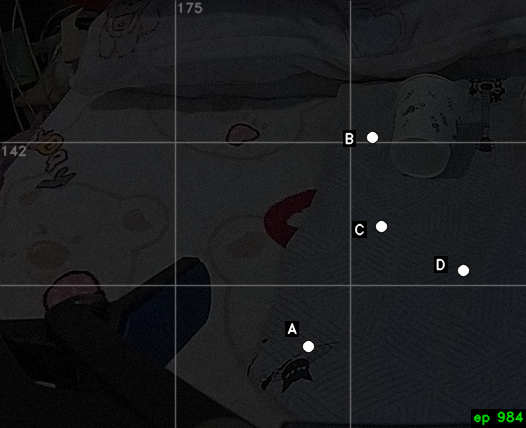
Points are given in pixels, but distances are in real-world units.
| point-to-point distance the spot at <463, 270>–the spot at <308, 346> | 13.2 cm |
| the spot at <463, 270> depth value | 43.0 cm |
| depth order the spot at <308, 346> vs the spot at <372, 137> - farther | The spot at <372, 137> |
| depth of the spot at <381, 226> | 48.8 cm |
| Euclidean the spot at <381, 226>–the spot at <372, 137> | 12.1 cm |
